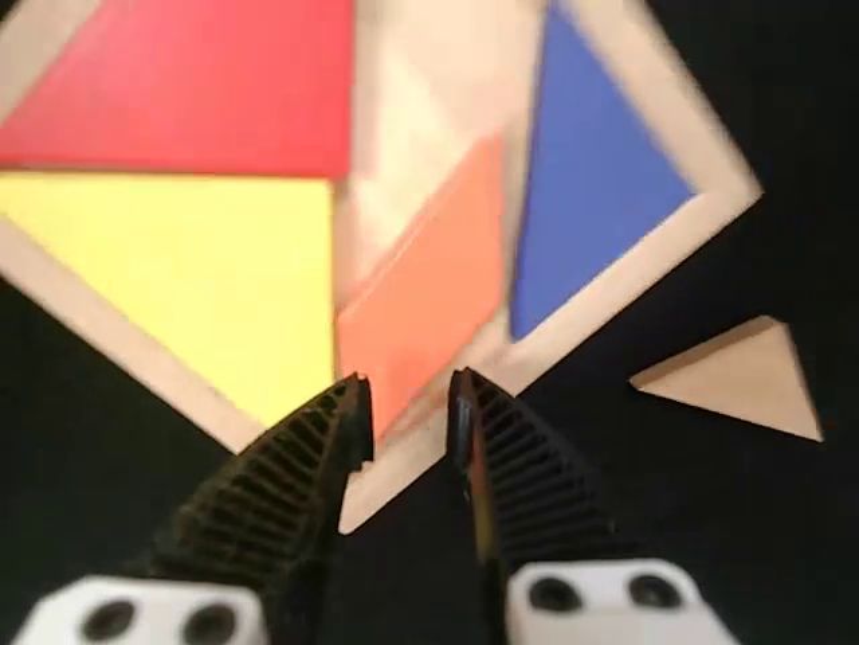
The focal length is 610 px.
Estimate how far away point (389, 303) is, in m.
0.137
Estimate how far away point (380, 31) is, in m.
0.120
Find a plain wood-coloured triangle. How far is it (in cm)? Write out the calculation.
Location: (740, 383)
Edges: (725, 414), (752, 320)
Span in pixels = √((752 - 725)² + (414 - 320)²) = 98 px
Real span ≈ 2.4 cm
Depth = focal length × real span / span in pixels = 610 × 2.4 / 98 = 14.9 cm
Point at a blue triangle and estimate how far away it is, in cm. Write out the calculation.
Location: (592, 176)
Edges: (529, 168), (691, 188)
Span in pixels = √((691 - 529)² + (188 - 168)²) = 163 px
Real span ≈ 3.6 cm
Depth = focal length × real span / span in pixels = 610 × 3.6 / 163 = 13.5 cm
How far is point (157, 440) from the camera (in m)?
0.148
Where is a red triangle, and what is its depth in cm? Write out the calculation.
Location: (200, 88)
Edges: (39, 80), (349, 89)
Span in pixels = √((349 - 39)² + (89 - 80)²) = 310 px
Real span ≈ 5.9 cm
Depth = focal length × real span / span in pixels = 610 × 5.9 / 310 = 11.6 cm
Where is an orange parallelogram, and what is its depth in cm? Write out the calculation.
Location: (431, 288)
Edges: (391, 251), (481, 325)
Span in pixels = √((481 - 391)² + (325 - 251)²) = 117 px
Real span ≈ 2.7 cm
Depth = focal length × real span / span in pixels = 610 × 2.7 / 117 = 14.1 cm
